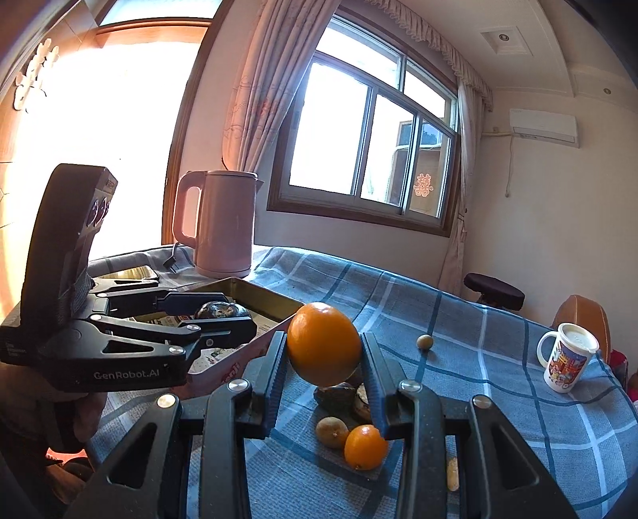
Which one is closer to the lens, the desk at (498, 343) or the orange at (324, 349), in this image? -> the orange
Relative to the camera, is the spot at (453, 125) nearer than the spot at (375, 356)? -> no
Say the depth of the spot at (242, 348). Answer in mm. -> roughly 220 millimetres
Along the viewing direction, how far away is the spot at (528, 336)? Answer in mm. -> roughly 341 millimetres
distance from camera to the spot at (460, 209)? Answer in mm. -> roughly 2113 millimetres
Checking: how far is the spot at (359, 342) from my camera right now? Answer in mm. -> roughly 108 millimetres
